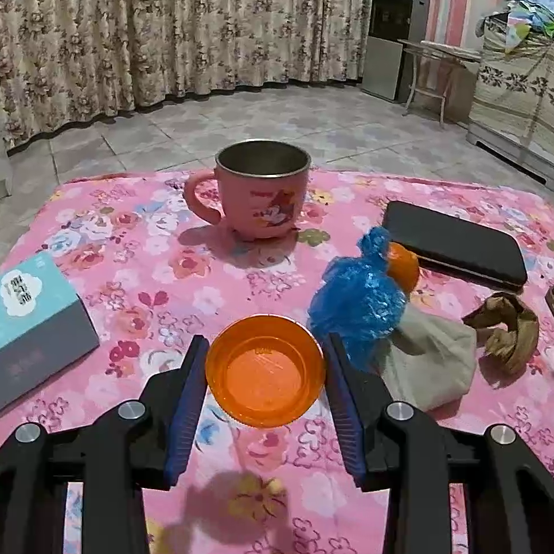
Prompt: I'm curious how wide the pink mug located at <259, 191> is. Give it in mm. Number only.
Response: 92

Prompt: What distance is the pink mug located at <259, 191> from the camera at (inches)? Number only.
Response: 10.5

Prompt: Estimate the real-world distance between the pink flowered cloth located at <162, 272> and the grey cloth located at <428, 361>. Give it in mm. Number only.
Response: 209

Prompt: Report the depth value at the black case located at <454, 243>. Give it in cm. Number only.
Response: 29.8

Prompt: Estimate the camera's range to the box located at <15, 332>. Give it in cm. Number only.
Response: 16.7

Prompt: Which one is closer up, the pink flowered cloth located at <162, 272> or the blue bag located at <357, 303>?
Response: blue bag

